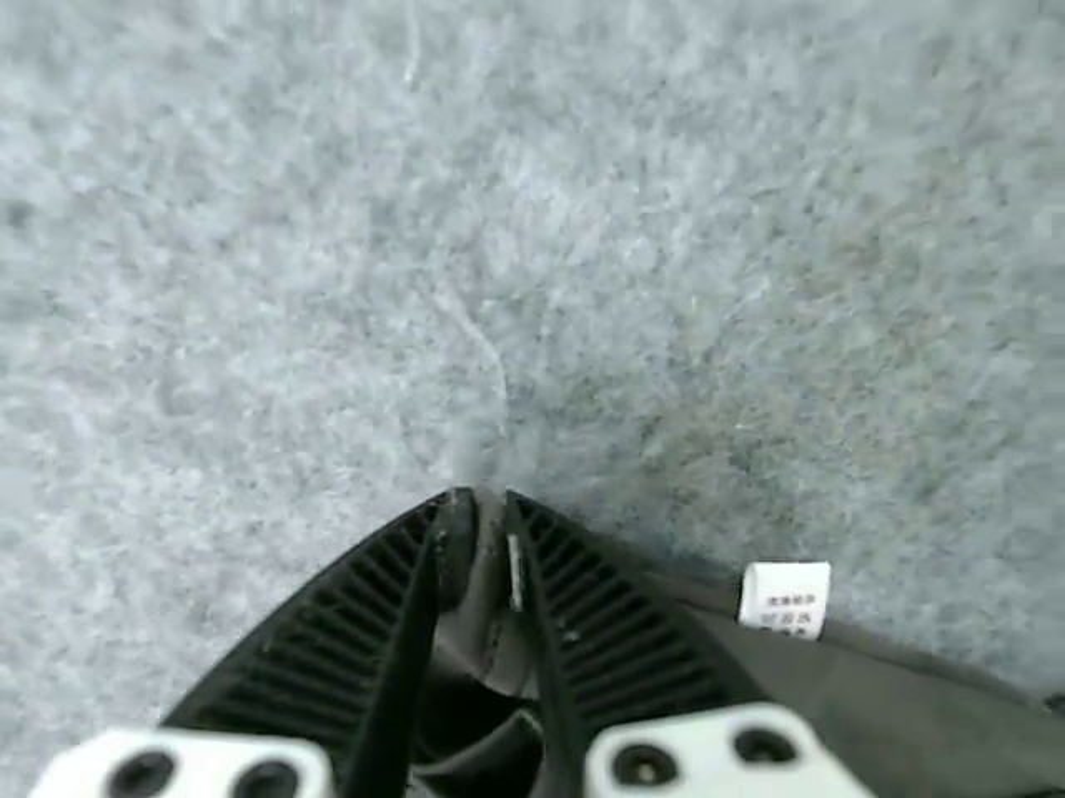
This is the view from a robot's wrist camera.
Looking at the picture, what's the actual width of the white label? Maybe 0.6in.
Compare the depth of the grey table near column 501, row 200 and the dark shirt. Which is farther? The dark shirt is the more distant one.
